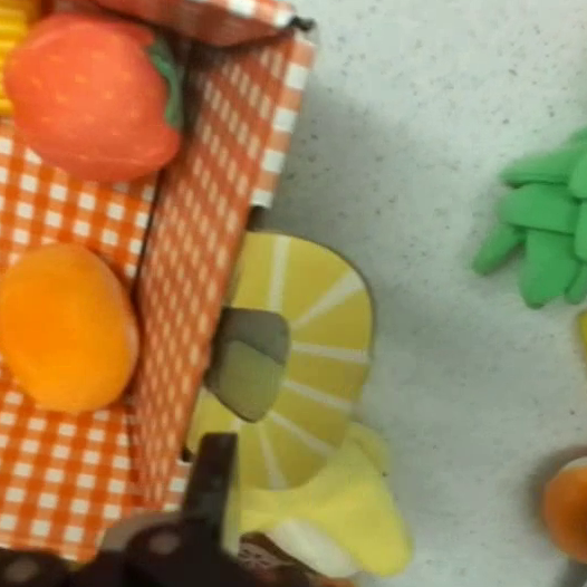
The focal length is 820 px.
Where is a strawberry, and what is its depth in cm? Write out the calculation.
Pixel: (92, 95)
Edge pixels: (66, 14), (110, 182)
Size in pixels = √((110 − 66)² + (182 − 14)²) = 174 px
Real size ≈ 4.9 cm
Distance from the camera = focal length × real size / size in pixels = 820 × 4.9 / 174 = 23.1 cm
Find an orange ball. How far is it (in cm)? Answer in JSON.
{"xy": [570, 510], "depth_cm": 36.4}
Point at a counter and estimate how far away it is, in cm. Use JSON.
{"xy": [460, 436], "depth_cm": 37.8}
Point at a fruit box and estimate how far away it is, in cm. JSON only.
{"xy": [224, 146], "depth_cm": 23.6}
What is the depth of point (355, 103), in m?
0.30
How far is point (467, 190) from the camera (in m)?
0.32
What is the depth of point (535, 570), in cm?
42.2
